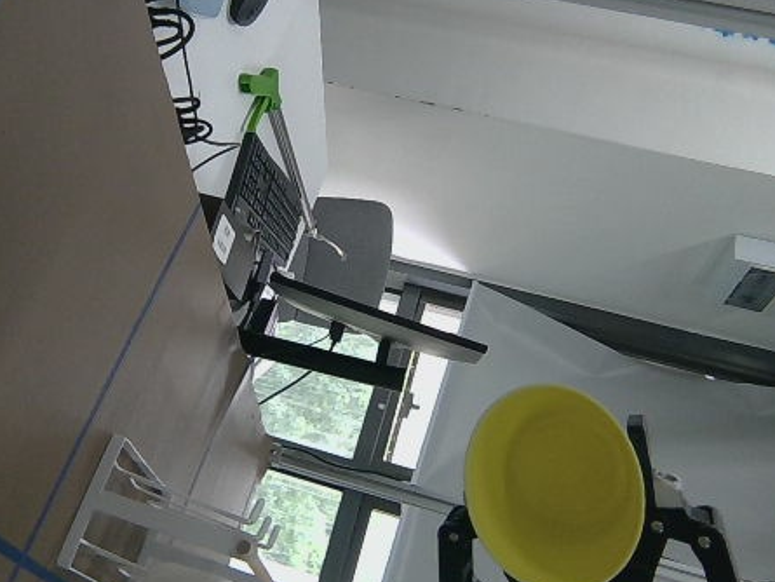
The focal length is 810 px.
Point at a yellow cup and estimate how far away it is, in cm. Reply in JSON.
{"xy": [556, 499], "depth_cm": 40.0}
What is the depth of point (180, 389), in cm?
97.9
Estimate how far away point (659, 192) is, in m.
2.45
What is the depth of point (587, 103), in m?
2.41
